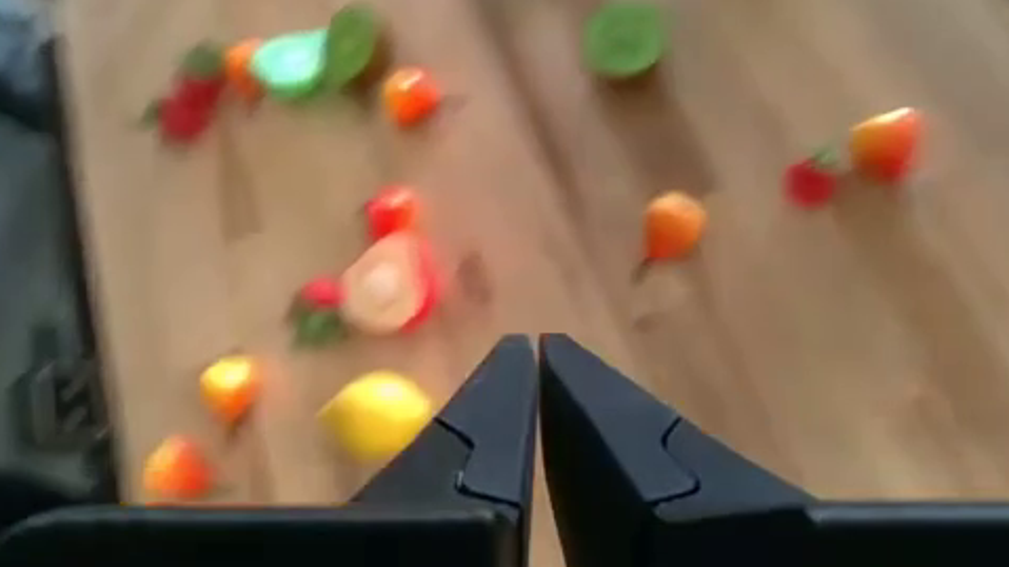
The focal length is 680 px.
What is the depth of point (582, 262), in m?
0.392
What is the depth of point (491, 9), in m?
0.457
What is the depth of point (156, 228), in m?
0.472
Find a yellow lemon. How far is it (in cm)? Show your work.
Position in the image: (378, 412)
Edges: (345, 446), (409, 382)
Span in the image = sqrt((409 - 345)^2 + (446 - 382)^2) = 91 px
True span: about 4.7 cm
Distance = focal length * true span / span in the image = 680 * 4.7 / 91 = 35.1 cm
